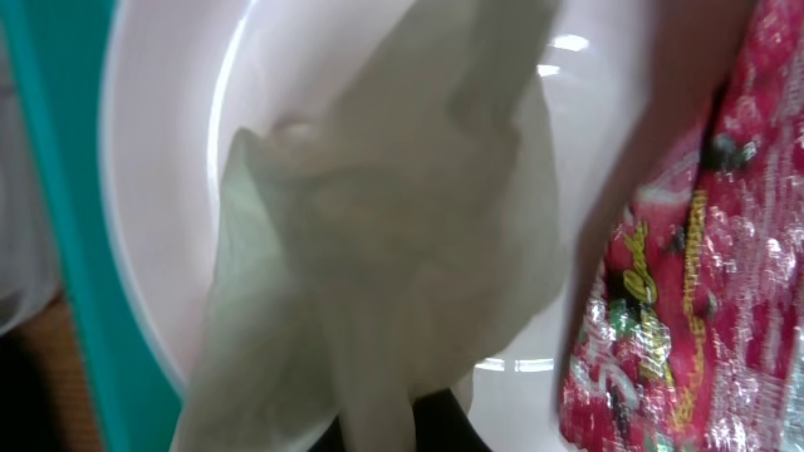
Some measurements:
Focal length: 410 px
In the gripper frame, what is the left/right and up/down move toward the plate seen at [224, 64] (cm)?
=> 4.1 centimeters left; 6.4 centimeters up.
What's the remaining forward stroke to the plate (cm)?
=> 3.2 centimeters.
